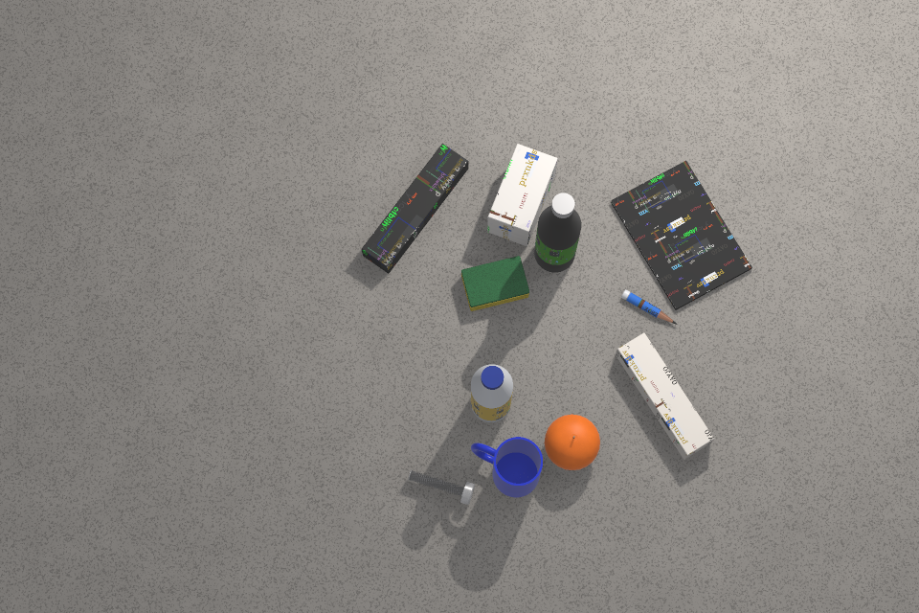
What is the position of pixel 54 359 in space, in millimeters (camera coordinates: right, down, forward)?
(-582, 76, 2385)

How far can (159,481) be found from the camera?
2341 mm

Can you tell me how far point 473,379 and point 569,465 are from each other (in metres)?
0.185

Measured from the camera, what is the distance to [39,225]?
2.436 m

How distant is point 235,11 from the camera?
2.519m

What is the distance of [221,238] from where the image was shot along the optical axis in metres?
2.429

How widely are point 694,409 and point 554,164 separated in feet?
1.313

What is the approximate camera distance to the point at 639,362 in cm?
233.8

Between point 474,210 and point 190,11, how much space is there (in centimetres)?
53.2

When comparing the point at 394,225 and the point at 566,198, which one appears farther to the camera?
the point at 394,225

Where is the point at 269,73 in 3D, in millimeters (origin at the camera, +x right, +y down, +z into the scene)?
(-285, -350, 2493)

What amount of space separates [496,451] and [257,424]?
1.184 ft

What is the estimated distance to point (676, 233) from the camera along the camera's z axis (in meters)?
2.417

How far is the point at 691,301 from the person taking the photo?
2400 mm

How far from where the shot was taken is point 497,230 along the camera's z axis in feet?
7.878

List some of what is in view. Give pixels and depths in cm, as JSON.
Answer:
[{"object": "mug", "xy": [513, 465], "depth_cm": 233.9}, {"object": "bottle", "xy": [557, 235], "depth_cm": 226.1}]
